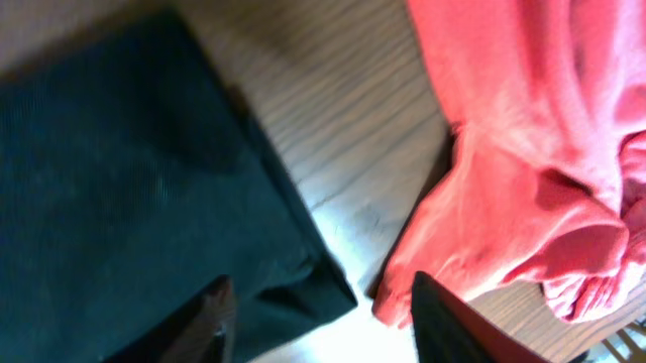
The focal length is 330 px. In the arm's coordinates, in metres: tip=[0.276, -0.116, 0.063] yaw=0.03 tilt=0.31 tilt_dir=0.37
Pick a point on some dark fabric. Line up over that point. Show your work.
Dark fabric: pixel (151, 205)
Spot straight below the gripper: (276, 202)
Error right in the image ≈ -0.057 m
Error up in the image ≈ 0.005 m
Image right, in the arm's axes = (cos(yaw), sin(yaw)) = (cos(0.03), sin(0.03)) = (1.000, 0.030)
Image up, in the arm's axes = (-sin(yaw), cos(yaw)) = (-0.030, 1.000)
Move = error right · image right + error up · image up = -0.057 · (1.000, 0.030) + 0.005 · (-0.030, 1.000) = (-0.057, 0.003) m
Target = tip + move = (0.276, -0.116) + (-0.057, 0.003) = (0.219, -0.113) m
Length of the move = √((-0.057)² + 0.003²) = 0.057 m
Lined up to begin with (within 0.02 m)? 0.057 ≥ 0.02, so no
